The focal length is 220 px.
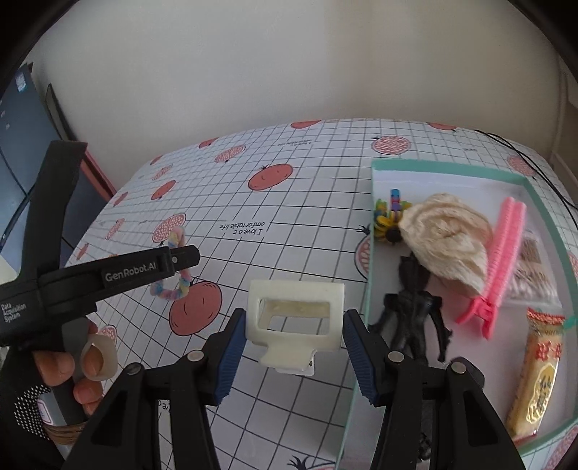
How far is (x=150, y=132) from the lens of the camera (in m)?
0.632

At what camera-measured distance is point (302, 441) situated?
11.3 centimetres

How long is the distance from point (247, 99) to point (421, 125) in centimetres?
41.0

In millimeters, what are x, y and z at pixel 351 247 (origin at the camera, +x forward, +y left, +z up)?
(200, -54, 7)

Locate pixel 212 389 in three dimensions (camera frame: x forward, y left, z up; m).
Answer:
(0.061, 0.027, -0.045)

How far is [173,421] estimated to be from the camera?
42 millimetres

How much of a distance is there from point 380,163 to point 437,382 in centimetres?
22.6

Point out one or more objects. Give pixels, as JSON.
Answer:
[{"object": "snack packet", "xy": [538, 376]}, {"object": "teal tray", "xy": [382, 288]}, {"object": "cream lace scrunchie", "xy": [447, 238]}, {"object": "black cable", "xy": [523, 152]}]

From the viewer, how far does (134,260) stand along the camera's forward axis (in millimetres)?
93

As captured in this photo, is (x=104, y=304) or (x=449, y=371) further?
(x=104, y=304)

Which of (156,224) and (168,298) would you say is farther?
(156,224)

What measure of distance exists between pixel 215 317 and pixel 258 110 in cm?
50.7

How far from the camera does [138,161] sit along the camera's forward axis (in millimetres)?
803

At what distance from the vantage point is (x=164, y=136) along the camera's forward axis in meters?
0.628

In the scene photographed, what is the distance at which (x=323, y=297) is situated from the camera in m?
0.104

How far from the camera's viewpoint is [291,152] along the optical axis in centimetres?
34.3

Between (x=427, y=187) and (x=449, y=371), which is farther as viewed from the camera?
(x=427, y=187)

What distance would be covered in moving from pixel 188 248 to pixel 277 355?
12.0 cm
